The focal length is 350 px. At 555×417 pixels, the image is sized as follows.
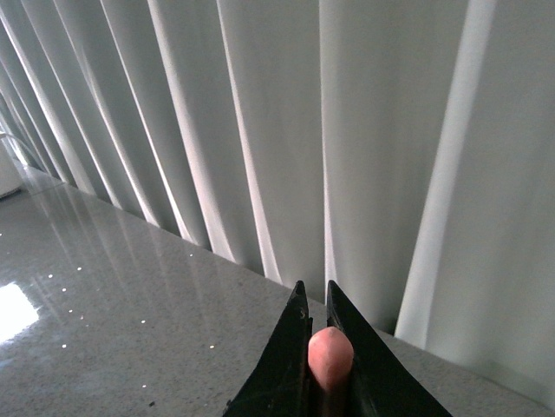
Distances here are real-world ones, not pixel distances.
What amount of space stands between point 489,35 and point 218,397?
1.631ft

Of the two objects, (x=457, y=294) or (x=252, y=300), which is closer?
(x=457, y=294)

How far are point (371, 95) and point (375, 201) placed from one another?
0.137 metres

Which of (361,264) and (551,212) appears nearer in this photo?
(551,212)

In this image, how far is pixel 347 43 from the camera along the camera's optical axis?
0.322 m

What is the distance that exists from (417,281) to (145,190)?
2.021 feet

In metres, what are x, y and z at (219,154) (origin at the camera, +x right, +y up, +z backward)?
(-0.093, 0.095, -0.557)

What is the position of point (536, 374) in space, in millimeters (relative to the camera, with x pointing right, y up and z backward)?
(331, -207, -439)

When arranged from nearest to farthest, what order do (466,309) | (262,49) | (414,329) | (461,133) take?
(461,133)
(262,49)
(466,309)
(414,329)

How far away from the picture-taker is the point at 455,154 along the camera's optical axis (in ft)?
1.027

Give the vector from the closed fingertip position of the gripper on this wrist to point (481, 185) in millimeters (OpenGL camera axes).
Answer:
(186, 49, -226)

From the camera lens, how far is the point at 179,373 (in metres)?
0.505

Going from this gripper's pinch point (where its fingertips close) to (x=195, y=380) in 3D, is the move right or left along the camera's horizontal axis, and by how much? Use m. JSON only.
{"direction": "left", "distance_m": 0.126}

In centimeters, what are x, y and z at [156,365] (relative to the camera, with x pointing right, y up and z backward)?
(-18.4, -23.1, -52.1)

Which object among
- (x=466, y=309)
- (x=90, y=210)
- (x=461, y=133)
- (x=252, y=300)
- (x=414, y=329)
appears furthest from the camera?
(x=90, y=210)

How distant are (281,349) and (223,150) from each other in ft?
1.659

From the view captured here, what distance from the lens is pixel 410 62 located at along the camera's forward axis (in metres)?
0.330

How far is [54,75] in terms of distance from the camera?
0.809 m

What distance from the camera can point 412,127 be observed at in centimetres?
37.6

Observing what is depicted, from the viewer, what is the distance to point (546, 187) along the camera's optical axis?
0.316 m

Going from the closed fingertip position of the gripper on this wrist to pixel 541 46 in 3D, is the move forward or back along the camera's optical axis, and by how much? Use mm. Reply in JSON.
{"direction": "forward", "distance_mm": 150}

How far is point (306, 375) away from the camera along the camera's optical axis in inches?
2.77

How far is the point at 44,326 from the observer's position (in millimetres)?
621

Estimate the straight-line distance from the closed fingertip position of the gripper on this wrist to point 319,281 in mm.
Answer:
522

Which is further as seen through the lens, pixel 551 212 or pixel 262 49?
pixel 262 49

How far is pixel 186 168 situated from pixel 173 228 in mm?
244

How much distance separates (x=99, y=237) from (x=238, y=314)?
503 millimetres
